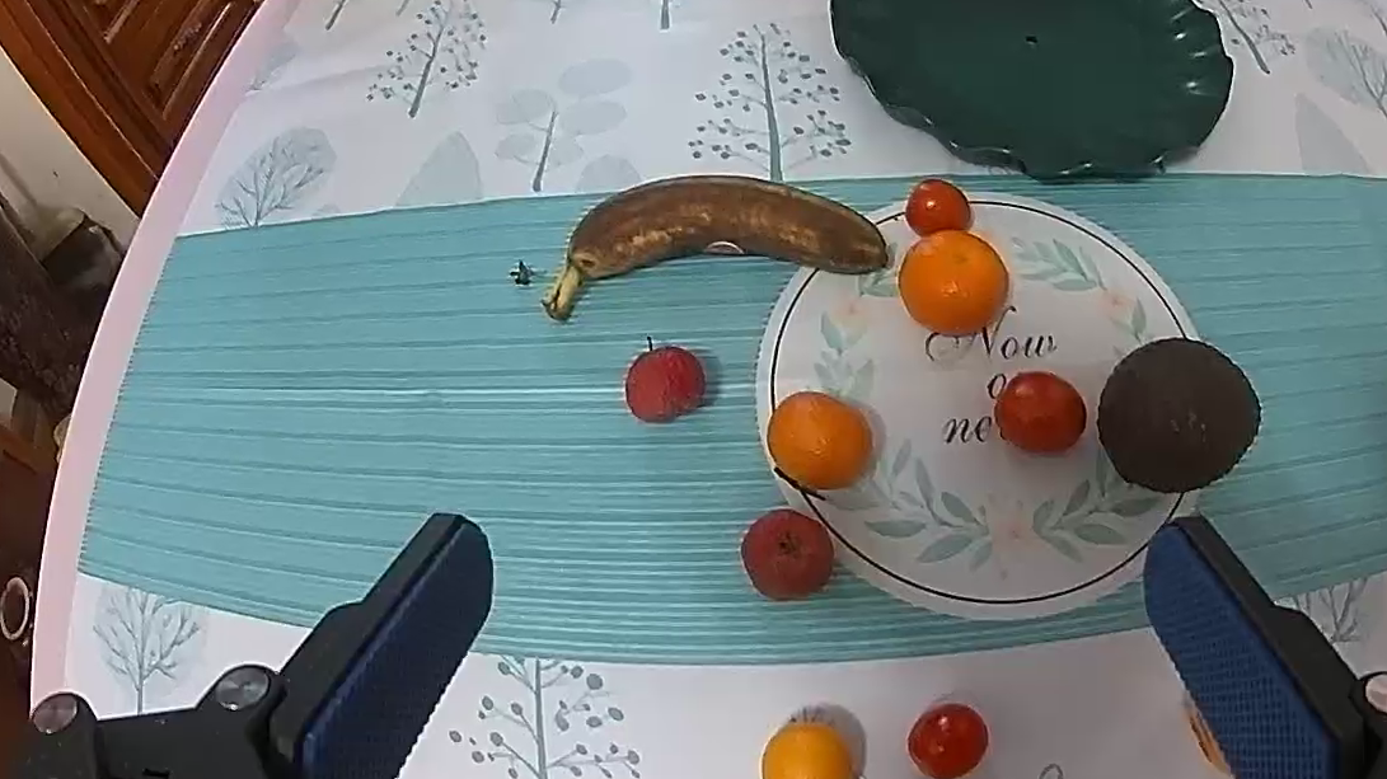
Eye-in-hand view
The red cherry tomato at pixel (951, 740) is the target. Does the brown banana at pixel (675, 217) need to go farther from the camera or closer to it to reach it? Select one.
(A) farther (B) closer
(B)
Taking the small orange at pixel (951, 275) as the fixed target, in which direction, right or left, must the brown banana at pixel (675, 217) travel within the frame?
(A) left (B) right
(B)
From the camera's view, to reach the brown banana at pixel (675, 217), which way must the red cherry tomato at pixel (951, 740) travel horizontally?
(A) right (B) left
(B)
